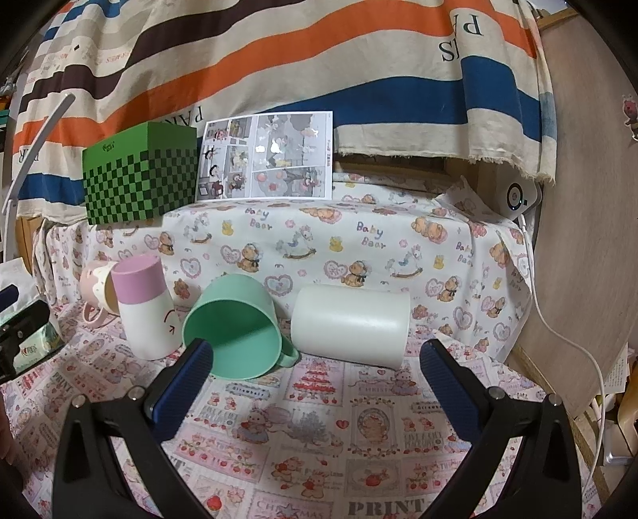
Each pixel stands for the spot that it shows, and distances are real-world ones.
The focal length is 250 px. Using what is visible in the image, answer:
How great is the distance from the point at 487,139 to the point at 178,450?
0.379 m

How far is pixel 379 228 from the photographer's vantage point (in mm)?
264

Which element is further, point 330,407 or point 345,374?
point 345,374

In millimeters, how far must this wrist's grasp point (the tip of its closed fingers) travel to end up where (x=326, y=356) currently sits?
121

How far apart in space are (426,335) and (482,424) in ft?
0.848

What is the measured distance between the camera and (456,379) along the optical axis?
0.070 m

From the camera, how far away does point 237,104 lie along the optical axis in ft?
1.102

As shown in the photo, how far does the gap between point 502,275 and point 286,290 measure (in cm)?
30.2

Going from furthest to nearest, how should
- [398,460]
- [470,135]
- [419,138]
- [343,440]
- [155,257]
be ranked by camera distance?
1. [419,138]
2. [155,257]
3. [470,135]
4. [343,440]
5. [398,460]

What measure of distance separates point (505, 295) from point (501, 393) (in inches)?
12.48

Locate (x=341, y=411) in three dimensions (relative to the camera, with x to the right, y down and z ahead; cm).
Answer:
(2.0, 12.3, 18.5)

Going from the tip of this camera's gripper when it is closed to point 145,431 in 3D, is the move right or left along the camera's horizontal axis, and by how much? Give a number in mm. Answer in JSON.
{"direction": "left", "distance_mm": 47}

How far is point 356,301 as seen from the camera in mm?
224

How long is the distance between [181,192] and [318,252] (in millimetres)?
233

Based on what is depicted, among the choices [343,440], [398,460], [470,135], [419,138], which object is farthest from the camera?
[419,138]

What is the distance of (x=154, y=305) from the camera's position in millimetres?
214

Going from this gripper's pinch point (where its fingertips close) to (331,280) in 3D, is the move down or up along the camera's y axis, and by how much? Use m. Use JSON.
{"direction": "up", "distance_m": 0.022}

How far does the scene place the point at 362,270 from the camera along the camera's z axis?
0.289m

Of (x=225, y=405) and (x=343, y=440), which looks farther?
(x=225, y=405)

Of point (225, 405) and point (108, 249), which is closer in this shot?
point (225, 405)

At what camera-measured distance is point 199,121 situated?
0.350m

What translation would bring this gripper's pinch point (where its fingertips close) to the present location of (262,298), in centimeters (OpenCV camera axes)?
(-5.1, -1.0, 8.9)

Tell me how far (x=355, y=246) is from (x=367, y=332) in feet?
0.340

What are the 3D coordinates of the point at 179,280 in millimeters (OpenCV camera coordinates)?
(-202, 16, 318)

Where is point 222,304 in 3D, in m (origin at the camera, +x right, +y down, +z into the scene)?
(-0.107, 0.040, 0.259)

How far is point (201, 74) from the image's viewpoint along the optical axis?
11.79 inches

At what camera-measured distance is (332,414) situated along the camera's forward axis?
0.599ft
